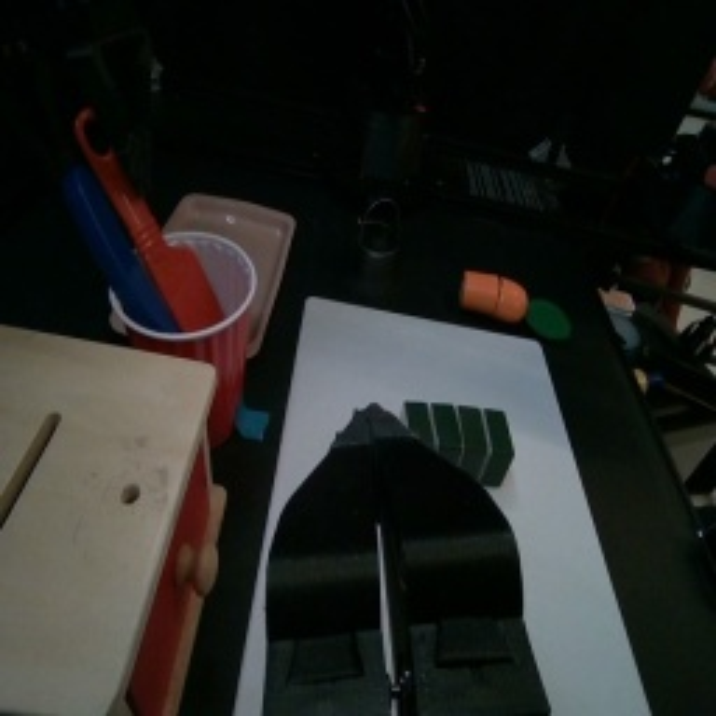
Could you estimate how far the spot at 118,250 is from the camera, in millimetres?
About 371 millimetres.
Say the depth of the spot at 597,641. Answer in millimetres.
About 385 millimetres.
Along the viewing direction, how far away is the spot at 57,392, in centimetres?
About 29.8 centimetres.
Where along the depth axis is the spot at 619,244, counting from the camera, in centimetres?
About 93.3 centimetres.
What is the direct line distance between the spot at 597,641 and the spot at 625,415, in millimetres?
About 270 millimetres.
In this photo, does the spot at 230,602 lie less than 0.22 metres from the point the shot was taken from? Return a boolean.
False
